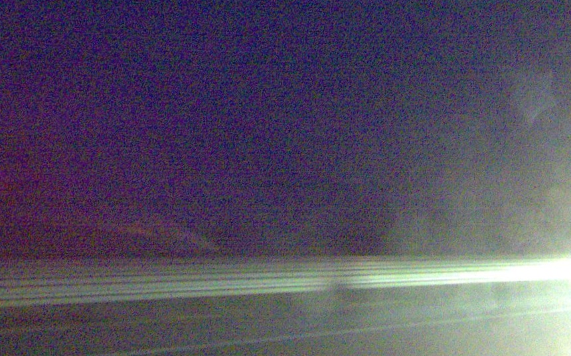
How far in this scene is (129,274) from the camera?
12.4 metres

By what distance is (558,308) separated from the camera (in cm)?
1342

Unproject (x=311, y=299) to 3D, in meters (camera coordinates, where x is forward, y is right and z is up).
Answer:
(15.64, 0.61, -2.80)

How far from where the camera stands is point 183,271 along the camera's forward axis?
12914mm

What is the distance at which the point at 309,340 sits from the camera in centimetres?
955

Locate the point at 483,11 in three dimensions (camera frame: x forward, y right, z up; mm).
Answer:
(1235, 376, 305)

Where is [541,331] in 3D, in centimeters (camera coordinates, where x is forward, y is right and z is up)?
(1016, 418, -242)

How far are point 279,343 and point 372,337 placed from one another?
1399 millimetres

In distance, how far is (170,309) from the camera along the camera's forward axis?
13336 millimetres

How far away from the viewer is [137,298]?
12.5 meters

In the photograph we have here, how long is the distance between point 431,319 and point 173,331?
451cm

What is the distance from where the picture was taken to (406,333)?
33.0 ft

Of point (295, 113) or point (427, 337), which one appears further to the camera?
point (427, 337)

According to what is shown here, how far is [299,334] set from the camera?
10.1 meters

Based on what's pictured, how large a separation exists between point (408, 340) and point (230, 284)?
16.3ft

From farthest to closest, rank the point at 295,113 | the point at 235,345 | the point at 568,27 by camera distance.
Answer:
the point at 235,345 > the point at 295,113 > the point at 568,27

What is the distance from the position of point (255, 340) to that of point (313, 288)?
4866mm

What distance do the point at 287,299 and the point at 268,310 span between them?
1.86 m

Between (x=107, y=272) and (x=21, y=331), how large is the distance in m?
1.60

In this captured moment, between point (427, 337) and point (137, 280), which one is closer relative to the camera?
point (427, 337)

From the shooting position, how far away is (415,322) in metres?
11.5

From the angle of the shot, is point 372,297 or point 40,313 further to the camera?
point 372,297

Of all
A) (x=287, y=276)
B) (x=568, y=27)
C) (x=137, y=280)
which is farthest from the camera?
(x=287, y=276)
